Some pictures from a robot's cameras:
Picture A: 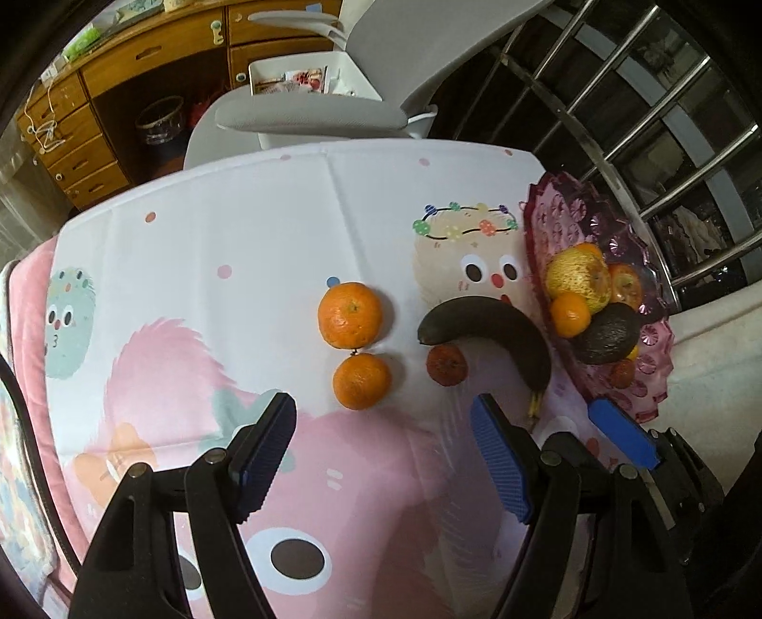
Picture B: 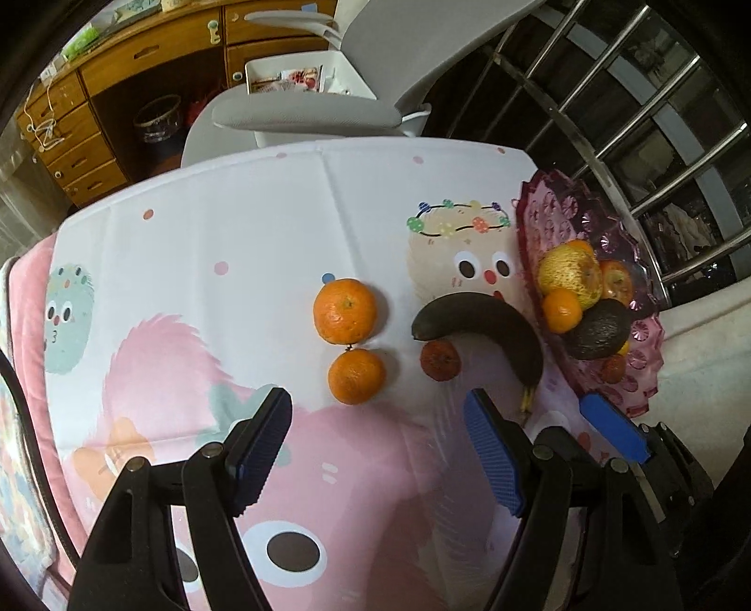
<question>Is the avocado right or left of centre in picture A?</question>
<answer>Right.</answer>
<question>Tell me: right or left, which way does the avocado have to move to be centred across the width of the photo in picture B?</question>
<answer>Left.</answer>
